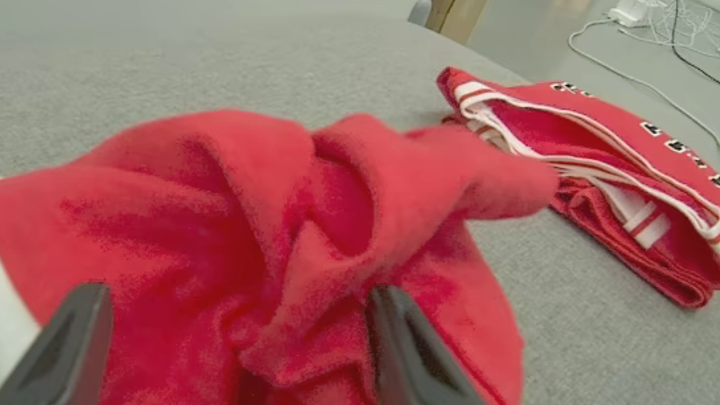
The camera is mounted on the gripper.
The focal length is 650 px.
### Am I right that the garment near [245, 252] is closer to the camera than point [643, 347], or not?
Yes.

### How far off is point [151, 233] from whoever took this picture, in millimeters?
About 105 mm.

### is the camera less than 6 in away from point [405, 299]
Yes.

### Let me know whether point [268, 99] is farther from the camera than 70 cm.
No.

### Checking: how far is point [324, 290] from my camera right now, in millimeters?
About 93 mm.

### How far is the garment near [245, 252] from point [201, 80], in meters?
About 0.273 m.

